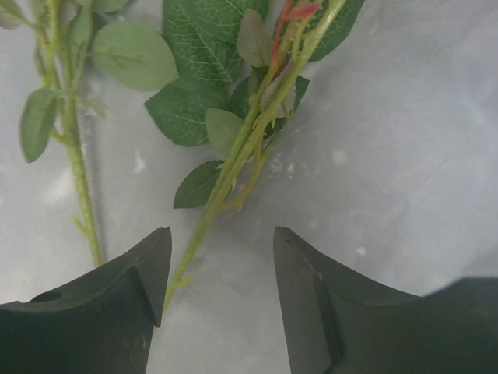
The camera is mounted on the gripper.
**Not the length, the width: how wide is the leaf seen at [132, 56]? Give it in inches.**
Around 1.6 in across.

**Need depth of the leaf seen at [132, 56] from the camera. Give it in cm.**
Its depth is about 16.0 cm.

